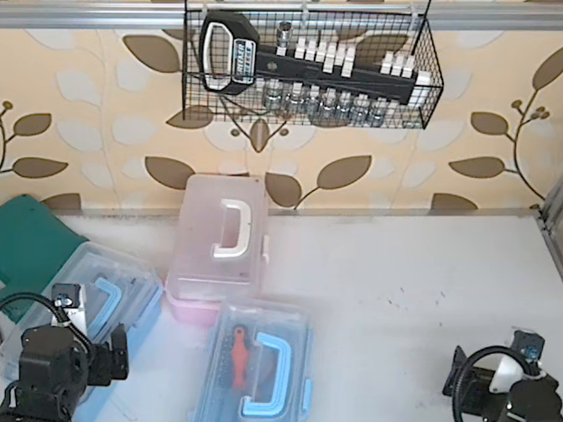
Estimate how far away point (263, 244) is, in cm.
106.4
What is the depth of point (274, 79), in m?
0.882
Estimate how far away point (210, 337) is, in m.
0.994
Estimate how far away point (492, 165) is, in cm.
117.1
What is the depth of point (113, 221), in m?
1.220
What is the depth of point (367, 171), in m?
1.189
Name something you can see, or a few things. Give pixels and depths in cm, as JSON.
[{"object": "black socket set holder", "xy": [294, 75], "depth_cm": 87.2}]
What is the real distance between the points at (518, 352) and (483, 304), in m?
0.329
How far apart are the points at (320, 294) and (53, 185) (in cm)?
55.7
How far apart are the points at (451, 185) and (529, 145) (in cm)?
14.9
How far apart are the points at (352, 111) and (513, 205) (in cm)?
54.8
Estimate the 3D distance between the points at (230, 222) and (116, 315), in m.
0.258
